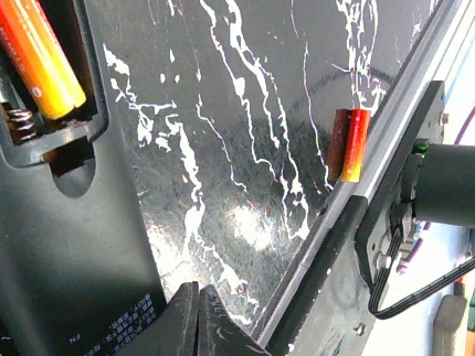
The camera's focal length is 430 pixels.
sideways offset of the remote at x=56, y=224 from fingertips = 0.03 metres to the left.
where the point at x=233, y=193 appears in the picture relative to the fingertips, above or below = Above.
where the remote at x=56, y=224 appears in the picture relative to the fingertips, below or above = Above.
